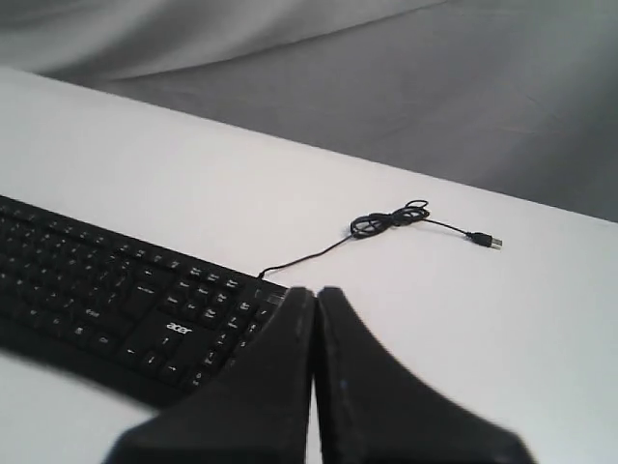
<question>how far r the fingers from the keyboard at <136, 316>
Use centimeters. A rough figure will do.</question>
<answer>It's 32 cm.</answer>
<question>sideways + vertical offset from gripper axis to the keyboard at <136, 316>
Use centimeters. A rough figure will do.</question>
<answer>It's 14 cm to the left and 15 cm down.</answer>
